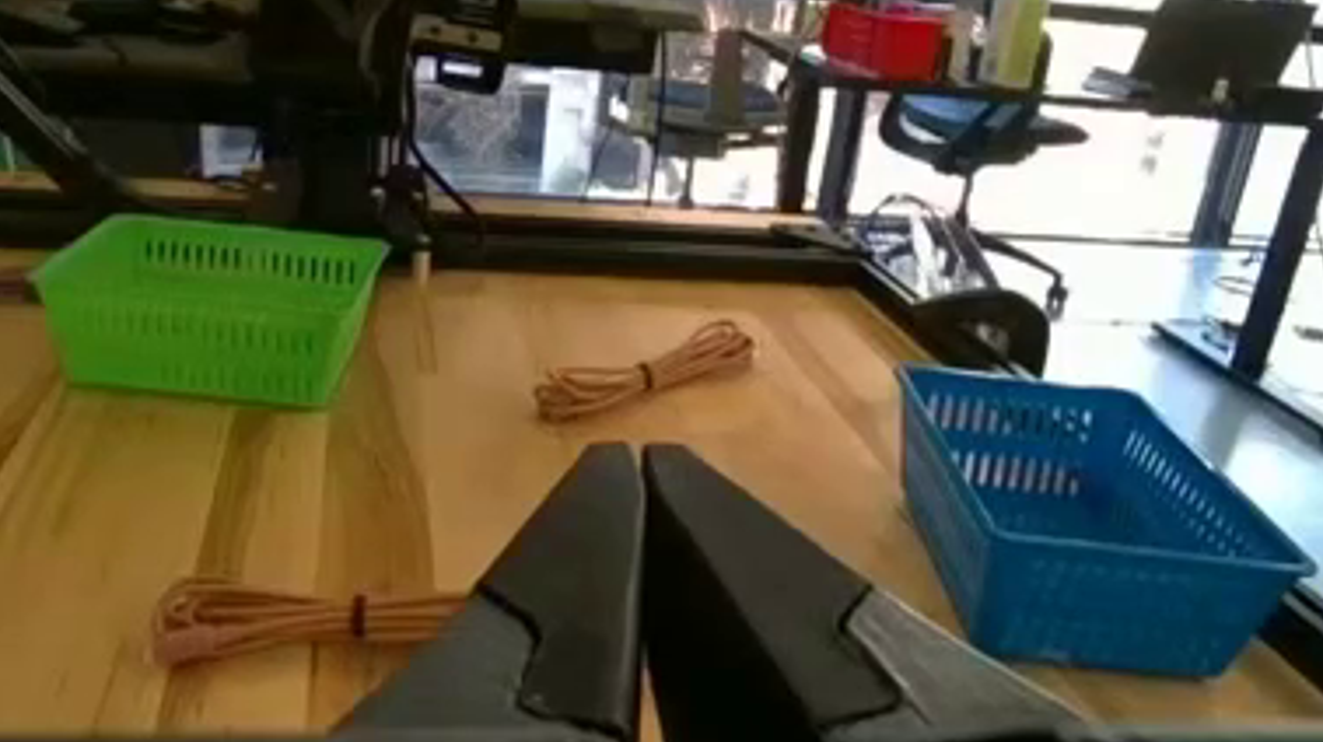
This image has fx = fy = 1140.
(1) Determine the distance from the blue basket @ (1118, 565) to the green basket @ (197, 309).
Solution: 0.393 metres
(2) Please check if the green basket @ (197, 309)'s width goes beyond 0.06 metres. (Y/N)
Solution: Y
(3) distance from camera to the blue basket @ (1118, 565)?
Solution: 0.382 metres
